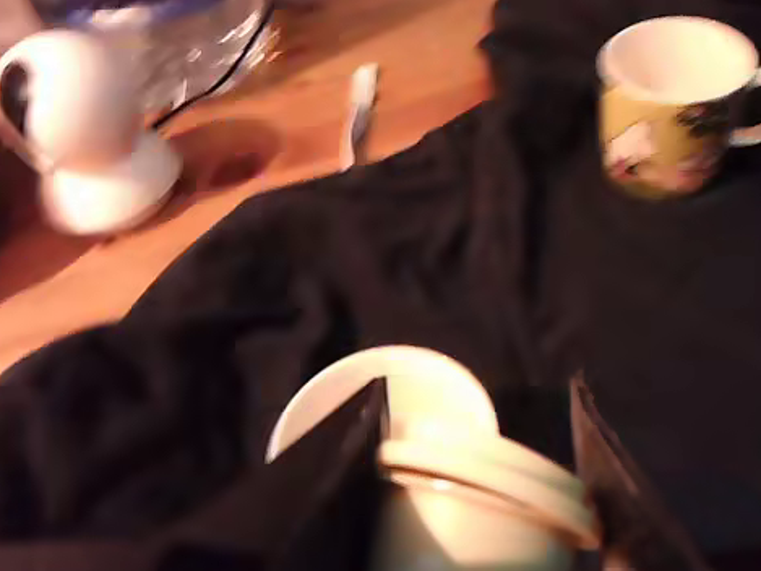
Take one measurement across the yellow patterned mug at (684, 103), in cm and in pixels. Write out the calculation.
True span ≈ 9.2 cm
Edge pixels: (631, 26), (721, 156)
Span in the image = √((721 - 631)² + (156 - 26)²) = 158 px
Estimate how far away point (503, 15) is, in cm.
57.4
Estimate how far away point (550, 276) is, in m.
0.406
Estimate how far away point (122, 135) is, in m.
0.441
